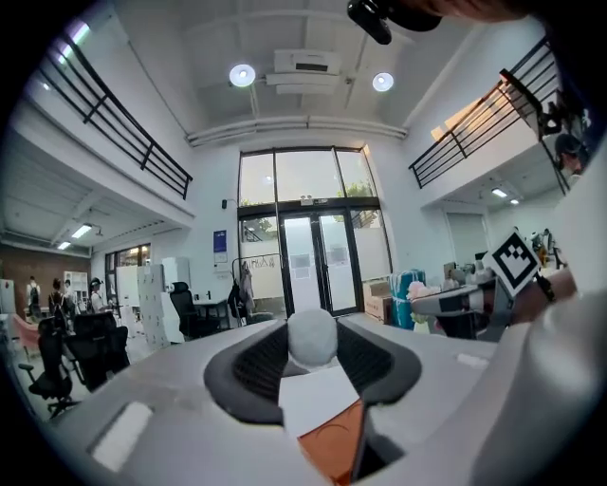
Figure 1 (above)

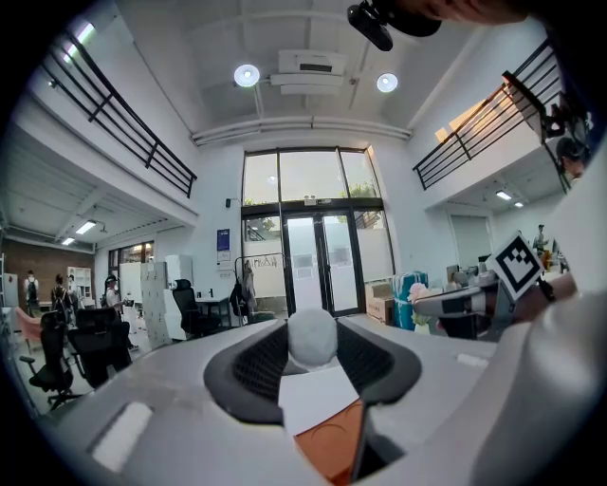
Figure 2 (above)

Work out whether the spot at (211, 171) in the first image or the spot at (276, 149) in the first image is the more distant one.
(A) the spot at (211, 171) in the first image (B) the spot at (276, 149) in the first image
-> (B) the spot at (276, 149) in the first image
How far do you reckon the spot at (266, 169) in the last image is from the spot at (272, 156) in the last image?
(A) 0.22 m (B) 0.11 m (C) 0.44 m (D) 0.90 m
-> (C) 0.44 m
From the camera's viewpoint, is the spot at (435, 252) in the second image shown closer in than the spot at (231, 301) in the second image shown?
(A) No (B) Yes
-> (A) No
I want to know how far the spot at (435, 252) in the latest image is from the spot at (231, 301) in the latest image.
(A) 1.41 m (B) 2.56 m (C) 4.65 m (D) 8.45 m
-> (C) 4.65 m
